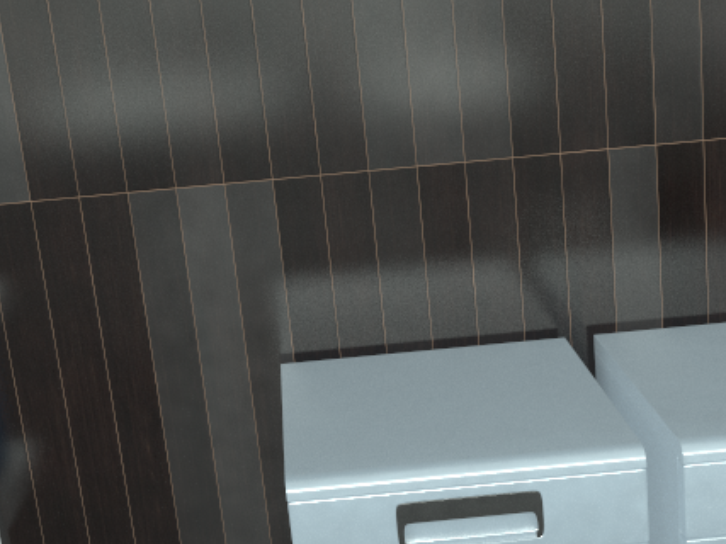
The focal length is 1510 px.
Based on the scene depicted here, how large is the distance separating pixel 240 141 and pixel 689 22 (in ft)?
2.38

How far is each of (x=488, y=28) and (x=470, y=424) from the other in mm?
653

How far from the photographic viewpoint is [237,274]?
2437mm

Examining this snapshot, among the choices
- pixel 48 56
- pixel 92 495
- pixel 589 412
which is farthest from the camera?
pixel 92 495

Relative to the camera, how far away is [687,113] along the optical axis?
2.41 m

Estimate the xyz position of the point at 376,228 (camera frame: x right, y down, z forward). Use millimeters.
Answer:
(22, -69, 2431)

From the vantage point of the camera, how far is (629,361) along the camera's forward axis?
2.31 m

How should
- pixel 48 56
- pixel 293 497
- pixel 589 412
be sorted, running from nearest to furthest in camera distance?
1. pixel 293 497
2. pixel 589 412
3. pixel 48 56

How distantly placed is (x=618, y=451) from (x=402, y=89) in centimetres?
72

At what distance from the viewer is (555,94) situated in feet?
7.86

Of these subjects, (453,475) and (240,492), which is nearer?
(453,475)

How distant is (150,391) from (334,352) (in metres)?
0.31

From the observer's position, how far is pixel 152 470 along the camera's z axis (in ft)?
8.28

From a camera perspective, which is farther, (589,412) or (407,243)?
(407,243)

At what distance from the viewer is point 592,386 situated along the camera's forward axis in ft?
7.23

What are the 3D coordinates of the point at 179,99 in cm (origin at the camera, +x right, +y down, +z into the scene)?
(-29, -27, 236)

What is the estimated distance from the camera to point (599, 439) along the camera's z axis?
1.98 m

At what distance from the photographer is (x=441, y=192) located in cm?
242

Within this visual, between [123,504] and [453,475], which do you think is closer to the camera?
[453,475]

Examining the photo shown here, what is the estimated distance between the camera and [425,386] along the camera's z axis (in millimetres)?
2268

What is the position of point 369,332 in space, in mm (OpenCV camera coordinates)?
(11, 100, 2478)

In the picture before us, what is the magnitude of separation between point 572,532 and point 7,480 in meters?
1.03

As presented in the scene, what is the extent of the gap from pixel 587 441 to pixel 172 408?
0.80 metres
